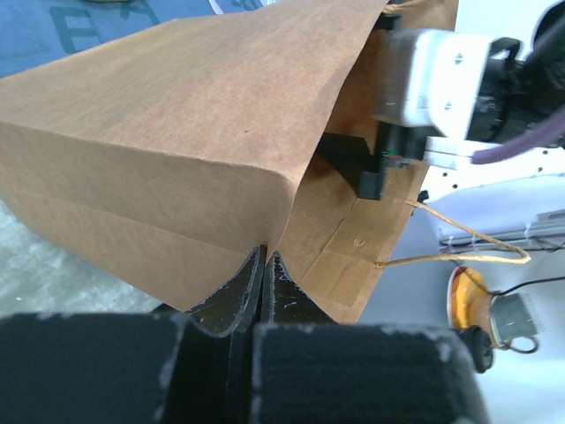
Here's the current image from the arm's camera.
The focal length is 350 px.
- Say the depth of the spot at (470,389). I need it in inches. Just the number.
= 1.2
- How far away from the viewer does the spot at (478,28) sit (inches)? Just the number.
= 24.9
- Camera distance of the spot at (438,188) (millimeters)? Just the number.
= 498
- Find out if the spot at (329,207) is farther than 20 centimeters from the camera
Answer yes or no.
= Yes
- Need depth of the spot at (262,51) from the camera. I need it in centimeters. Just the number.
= 18.7
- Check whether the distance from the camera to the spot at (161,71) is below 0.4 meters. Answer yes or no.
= Yes
